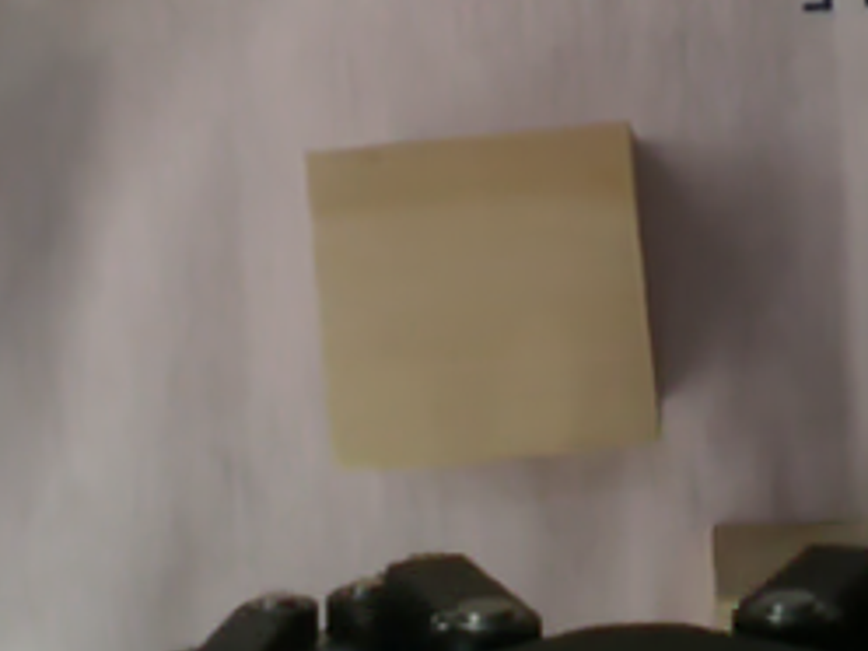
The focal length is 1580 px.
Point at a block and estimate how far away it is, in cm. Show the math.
Location: (488, 355)
Edge pixels: (318, 314), (642, 284)
Span in the image = sqrt((642 - 318)^2 + (314 - 284)^2) = 325 px
Physical span: about 6.0 cm
Depth = focal length * physical span / span in the image = 1580 * 6.0 / 325 = 29.2 cm
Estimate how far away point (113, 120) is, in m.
0.34
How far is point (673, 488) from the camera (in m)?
0.34
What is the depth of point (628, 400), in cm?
28.8
